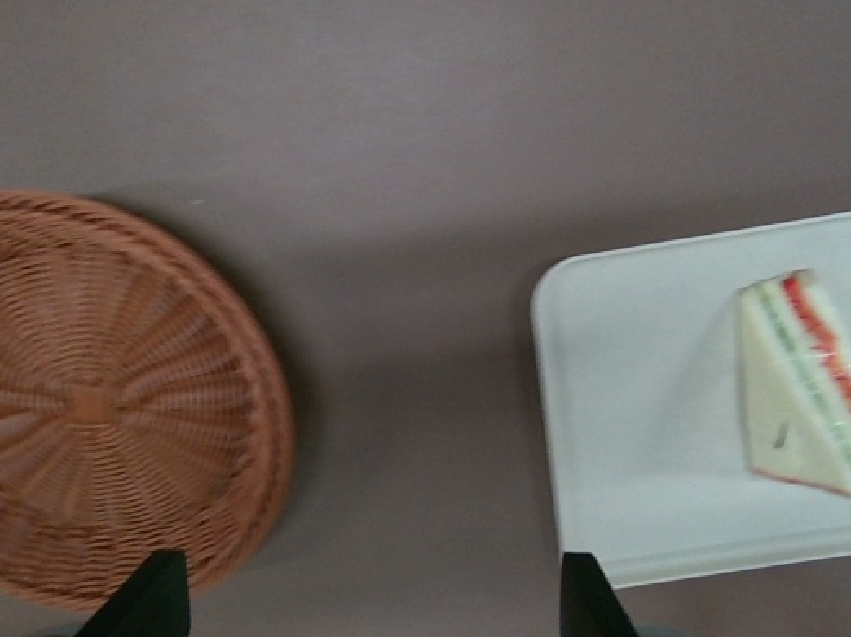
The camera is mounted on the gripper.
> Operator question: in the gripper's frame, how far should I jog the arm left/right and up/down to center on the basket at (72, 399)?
Left 9.3 inches; down 1.0 inches.
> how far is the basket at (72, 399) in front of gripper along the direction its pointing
11.1 inches.
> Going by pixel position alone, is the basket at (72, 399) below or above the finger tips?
Above.
